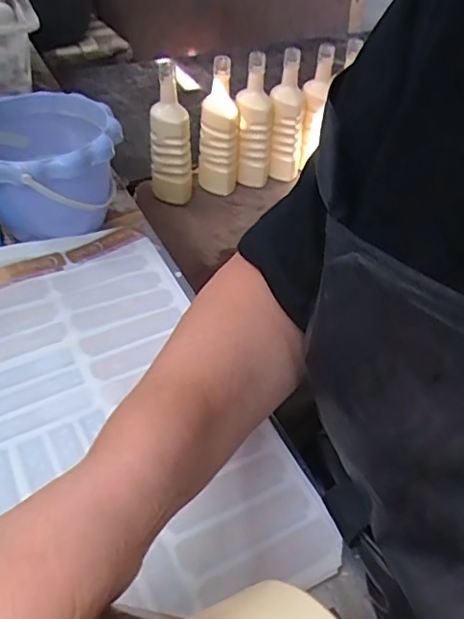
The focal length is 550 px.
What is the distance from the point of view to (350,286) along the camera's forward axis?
24.8 centimetres

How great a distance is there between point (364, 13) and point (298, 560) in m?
2.743

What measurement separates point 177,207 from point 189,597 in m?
0.873

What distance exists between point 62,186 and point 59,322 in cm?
12.2

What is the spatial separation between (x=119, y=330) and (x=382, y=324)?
0.301 metres

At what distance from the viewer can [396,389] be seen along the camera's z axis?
0.244 meters

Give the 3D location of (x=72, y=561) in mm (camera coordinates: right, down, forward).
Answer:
(-54, 85, 185)

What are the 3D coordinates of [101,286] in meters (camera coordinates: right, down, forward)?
(-0.126, -0.022, 0.527)

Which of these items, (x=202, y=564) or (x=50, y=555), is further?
(x=202, y=564)

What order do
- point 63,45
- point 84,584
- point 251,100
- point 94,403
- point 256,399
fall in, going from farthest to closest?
point 63,45
point 251,100
point 94,403
point 256,399
point 84,584

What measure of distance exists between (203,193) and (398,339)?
94.7cm

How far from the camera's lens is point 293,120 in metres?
1.116

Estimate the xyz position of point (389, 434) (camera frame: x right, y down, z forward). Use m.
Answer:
(0.073, 0.058, 0.253)

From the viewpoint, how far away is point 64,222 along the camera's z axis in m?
0.550

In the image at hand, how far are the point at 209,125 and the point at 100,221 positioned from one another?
0.551 metres

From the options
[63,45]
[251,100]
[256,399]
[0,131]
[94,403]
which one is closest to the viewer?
[256,399]

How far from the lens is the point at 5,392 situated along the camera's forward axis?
1.426 ft

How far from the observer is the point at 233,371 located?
29.6 cm

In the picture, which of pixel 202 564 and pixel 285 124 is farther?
pixel 285 124

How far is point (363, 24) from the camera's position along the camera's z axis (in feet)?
8.345

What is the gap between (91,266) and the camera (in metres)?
0.545

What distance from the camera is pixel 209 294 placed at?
0.353 meters

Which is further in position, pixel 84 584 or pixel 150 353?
pixel 150 353
